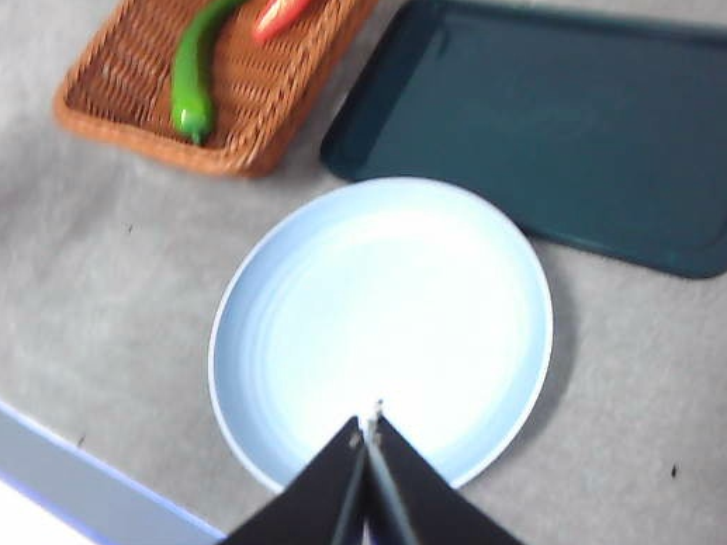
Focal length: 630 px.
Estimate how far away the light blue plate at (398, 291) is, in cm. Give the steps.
Actual size ~ 19.7 cm
Edges: (212, 337), (552, 329)
Size in the image = sqrt((552 - 212)**2 + (337 - 329)**2) = 340 px
Distance = focal length * actual size / size in the image = 630 * 19.7 / 340 = 36.5 cm
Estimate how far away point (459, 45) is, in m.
0.446
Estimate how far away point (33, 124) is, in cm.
56.9
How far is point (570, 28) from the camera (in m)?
0.421
